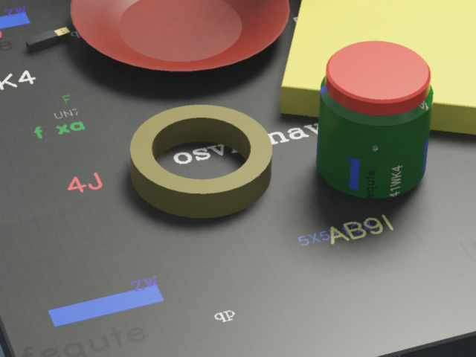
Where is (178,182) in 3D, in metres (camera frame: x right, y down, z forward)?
(-0.045, 0.003, 1.294)

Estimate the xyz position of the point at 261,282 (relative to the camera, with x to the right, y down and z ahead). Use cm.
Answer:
(1.7, 7.5, 124.7)

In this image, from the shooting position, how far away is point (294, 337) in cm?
120.4

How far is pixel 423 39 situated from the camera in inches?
56.51

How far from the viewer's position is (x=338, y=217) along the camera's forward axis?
1.303m

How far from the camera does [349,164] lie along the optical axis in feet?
4.255

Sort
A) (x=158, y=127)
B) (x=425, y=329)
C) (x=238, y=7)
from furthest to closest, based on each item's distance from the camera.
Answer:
(x=238, y=7) → (x=158, y=127) → (x=425, y=329)

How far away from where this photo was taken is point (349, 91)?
126.5 cm

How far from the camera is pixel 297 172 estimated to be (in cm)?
134.3

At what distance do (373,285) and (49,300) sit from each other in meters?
0.232

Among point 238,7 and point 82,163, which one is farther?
point 238,7

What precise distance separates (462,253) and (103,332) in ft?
0.895

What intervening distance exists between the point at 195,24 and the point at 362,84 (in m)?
0.259

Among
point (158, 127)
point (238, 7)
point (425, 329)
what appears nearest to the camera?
point (425, 329)

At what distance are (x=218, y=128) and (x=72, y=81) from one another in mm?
146

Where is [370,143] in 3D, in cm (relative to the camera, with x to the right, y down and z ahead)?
(9.7, -2.5, 127.8)

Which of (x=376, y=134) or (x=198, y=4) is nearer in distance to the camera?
(x=376, y=134)

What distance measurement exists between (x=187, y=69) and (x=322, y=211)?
7.17 inches

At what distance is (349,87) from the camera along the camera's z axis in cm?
126.9

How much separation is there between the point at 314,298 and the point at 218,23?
34.4 centimetres

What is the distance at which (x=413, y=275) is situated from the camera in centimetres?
125.5

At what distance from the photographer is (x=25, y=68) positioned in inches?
56.77
